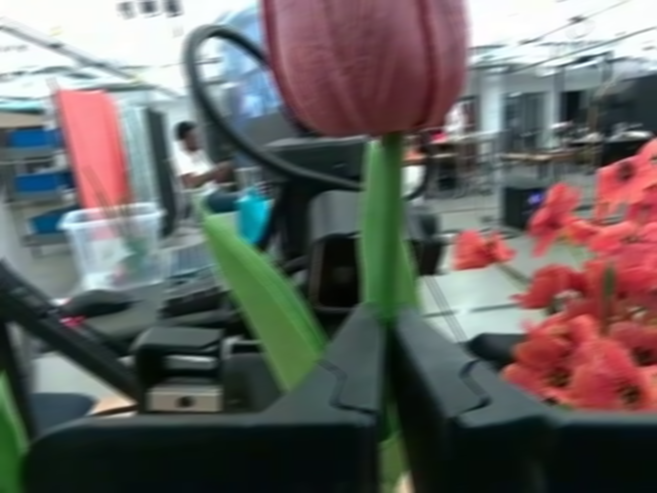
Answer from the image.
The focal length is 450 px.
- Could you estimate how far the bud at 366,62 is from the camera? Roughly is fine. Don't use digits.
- Eighty-two millimetres
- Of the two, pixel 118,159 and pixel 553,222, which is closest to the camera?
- Pixel 553,222
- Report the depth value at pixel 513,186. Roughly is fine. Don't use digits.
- Four thousand nine hundred eighty-four millimetres
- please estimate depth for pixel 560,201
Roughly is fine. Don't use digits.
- Two hundred twenty-three millimetres
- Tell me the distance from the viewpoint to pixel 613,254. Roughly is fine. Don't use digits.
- Two hundred six millimetres
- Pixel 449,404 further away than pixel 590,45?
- No
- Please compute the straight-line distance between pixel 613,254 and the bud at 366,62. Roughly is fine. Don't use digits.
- One hundred eighty-four millimetres
